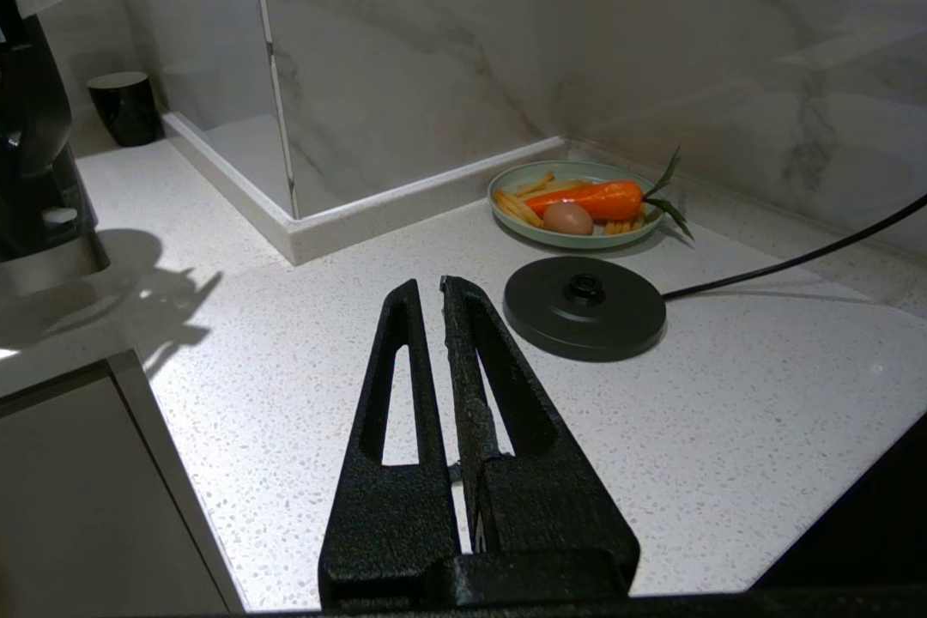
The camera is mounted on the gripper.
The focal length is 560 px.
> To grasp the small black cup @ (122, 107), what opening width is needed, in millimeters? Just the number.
87
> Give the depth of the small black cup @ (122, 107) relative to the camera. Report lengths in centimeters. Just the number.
85.7
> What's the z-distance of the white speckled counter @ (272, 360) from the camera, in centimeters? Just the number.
47.7
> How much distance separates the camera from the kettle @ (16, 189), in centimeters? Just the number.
45.0
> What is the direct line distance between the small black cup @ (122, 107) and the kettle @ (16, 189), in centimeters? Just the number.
47.5
